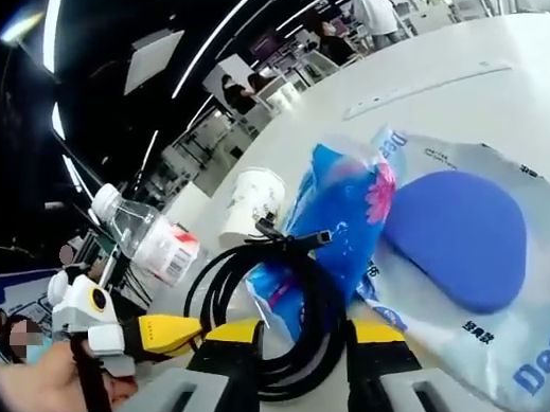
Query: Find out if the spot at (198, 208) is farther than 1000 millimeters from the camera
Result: yes
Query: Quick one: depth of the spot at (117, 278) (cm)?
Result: 46.6 centimeters
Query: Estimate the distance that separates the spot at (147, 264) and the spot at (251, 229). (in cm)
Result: 10.4 centimeters
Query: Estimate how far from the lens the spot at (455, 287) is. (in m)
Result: 0.074 meters
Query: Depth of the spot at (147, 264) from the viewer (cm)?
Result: 17.4 centimeters
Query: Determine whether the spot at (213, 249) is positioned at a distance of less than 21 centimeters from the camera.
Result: no
